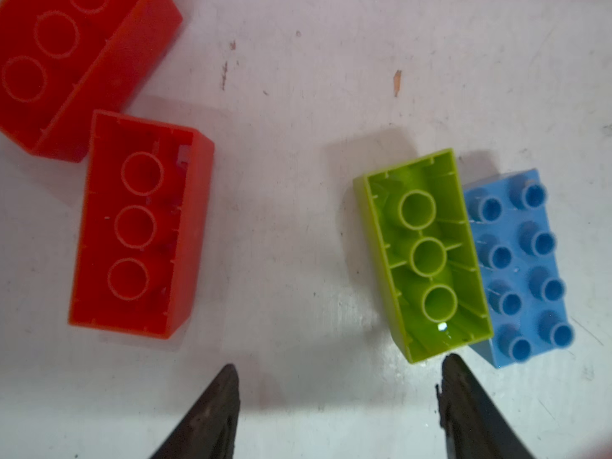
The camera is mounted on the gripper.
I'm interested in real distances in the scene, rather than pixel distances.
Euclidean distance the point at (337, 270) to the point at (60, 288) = 10.8 centimetres.
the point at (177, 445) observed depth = 6.4 centimetres.
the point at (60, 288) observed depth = 11.3 centimetres.
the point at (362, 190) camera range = 9.8 centimetres.
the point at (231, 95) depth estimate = 11.0 centimetres.
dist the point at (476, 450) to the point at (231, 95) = 12.8 centimetres.
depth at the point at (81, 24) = 8.8 centimetres.
